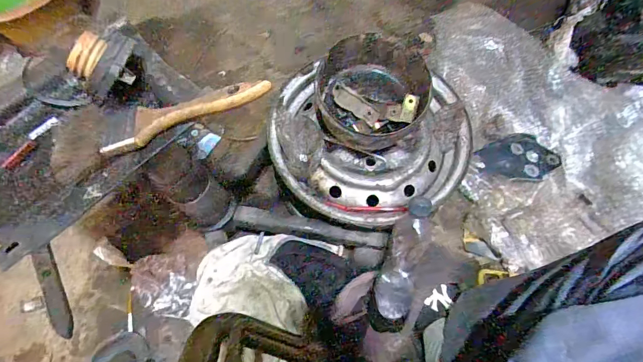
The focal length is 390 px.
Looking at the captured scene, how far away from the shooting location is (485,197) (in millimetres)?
773

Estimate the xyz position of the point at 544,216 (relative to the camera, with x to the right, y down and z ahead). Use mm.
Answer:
(416, 67, 721)

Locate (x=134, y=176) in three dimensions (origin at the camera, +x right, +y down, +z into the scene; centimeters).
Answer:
(-37.2, -0.8, 76.8)

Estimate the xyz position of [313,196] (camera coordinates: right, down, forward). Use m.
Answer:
(-0.014, 0.026, 0.657)

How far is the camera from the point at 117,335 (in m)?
0.670

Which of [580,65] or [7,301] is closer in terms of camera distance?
[7,301]

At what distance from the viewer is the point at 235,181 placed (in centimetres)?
69.7

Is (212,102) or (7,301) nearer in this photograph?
(212,102)

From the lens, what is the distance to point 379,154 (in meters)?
0.679

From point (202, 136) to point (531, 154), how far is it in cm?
69.0

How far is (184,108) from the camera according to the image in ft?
1.152

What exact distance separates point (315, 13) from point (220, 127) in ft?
1.264

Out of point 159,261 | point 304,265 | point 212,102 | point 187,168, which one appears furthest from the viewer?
point 187,168

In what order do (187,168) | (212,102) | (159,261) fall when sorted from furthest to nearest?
(187,168)
(159,261)
(212,102)

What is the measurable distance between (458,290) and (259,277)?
350mm

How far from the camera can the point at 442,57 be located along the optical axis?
2.766 feet

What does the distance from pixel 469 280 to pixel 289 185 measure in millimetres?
373

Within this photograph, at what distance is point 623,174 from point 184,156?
81.6 centimetres

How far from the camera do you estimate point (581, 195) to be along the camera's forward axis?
0.720 m

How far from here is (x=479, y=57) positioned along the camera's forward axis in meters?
0.937

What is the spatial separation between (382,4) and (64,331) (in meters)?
1.007

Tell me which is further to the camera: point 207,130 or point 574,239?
point 207,130

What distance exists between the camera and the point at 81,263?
715mm
